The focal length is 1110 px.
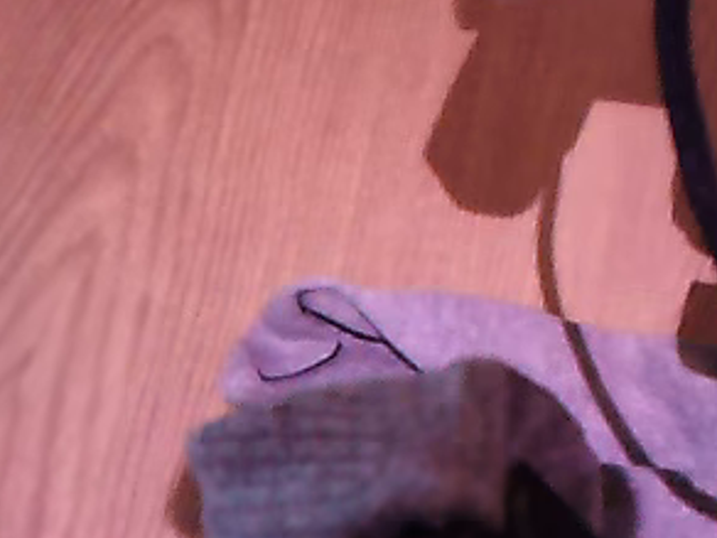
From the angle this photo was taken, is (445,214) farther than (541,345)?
Yes

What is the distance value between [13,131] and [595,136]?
0.553ft

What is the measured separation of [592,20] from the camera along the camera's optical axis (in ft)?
1.004

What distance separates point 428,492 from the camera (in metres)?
0.115

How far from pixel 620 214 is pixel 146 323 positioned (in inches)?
4.90

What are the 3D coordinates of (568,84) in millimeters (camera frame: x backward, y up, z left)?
(-298, 50, -57)

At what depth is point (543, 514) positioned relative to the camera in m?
0.115

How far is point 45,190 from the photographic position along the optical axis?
12.61 inches

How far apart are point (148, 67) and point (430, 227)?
105 millimetres

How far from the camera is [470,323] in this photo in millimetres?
259

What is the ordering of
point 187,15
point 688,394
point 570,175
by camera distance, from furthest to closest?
point 187,15, point 570,175, point 688,394

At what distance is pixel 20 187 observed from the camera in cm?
32.3

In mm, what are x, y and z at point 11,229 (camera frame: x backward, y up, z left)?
(-317, 11, 95)

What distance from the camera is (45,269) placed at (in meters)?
0.307

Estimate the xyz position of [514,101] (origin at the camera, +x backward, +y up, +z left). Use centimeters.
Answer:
(-29.9, 4.5, -4.2)

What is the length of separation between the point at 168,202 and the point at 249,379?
0.063 m

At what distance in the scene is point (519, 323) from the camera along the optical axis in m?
0.258

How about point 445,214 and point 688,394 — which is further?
point 445,214

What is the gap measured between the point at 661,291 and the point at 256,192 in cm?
11.2

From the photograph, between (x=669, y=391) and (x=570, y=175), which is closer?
(x=669, y=391)

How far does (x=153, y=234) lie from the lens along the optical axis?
1.000ft

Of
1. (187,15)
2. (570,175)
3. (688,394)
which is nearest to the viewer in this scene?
(688,394)

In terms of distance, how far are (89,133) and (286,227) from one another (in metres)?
0.071
